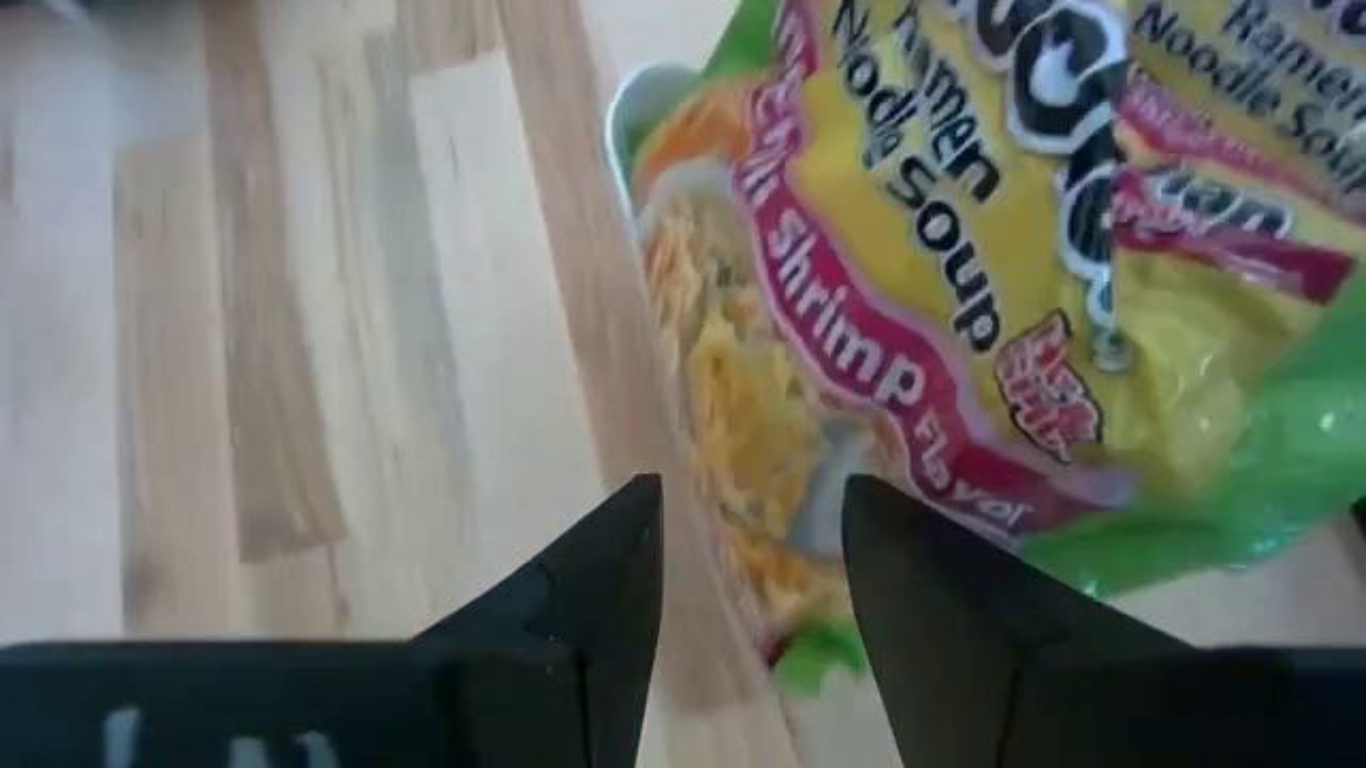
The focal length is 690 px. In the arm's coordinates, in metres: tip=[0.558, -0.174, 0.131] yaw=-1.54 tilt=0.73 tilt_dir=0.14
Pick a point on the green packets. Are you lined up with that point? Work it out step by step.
Green packets: pixel (961, 257)
Going straight down, the gripper lands at: (759, 525)
Gap right in the picture ≈ 0.029 m
Gap up in the picture ≈ 0.031 m
Picture right, in the arm's axes = (cos(yaw), sin(yaw)) = (cos(-1.54), sin(-1.54)) = (0.031, -1.000)
Picture up, in the arm's axes = (-sin(yaw), cos(yaw)) = (1.000, 0.031)
Move = gap right · picture right + gap up · picture up = 0.029 · (0.031, -1.000) + 0.031 · (1.000, 0.031) = (0.032, -0.028) m
Target = tip + move = (0.558, -0.174) + (0.032, -0.028) = (0.590, -0.202) m
Distance to move = √(0.032² + (-0.028)²) = 0.043 m
Lined up (within 0.02 m)? 0.043 ≥ 0.02, so no
